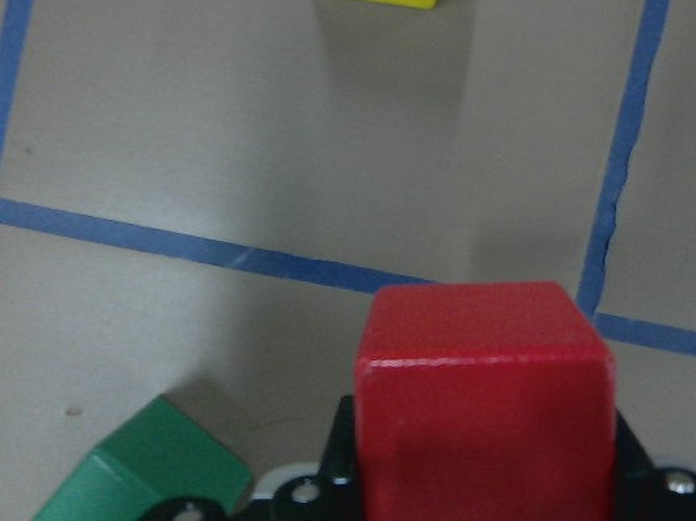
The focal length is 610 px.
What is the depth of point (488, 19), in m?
0.239
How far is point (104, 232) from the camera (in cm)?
23.9
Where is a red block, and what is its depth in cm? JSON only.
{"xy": [483, 382], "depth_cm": 11.8}
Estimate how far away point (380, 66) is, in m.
0.239
